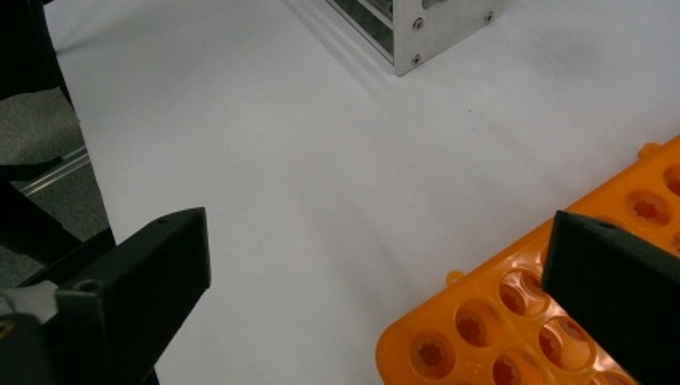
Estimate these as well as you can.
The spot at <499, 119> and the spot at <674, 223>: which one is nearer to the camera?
the spot at <674, 223>
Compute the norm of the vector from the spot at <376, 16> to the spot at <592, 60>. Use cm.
15.7 centimetres
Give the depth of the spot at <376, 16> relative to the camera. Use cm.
25.6 centimetres
